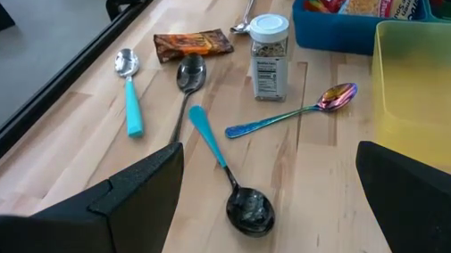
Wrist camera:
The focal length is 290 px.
Prompt: Give me the fingertip distance to the blue bin @ x=329, y=32. In meters, please. Just the number.
Response: 0.368

Prompt: After going 0.7 metres forward, am I still short of the brown snack packet @ x=204, y=43? (Y/N)
Response: N

Prompt: Along the gripper's pointing direction, how far is the fingertip plane from the small jar @ x=269, y=25 in meters? Just the number.
Response: 0.239

Prompt: Along the approach axis only, how far from the fingertips to the shiny purple spoon @ x=338, y=95 in meters? Just the number.
Response: 0.249

Prompt: how far is the shiny purple spoon @ x=338, y=95 off the gripper centerline, left or right in meters?
Response: right 0.106

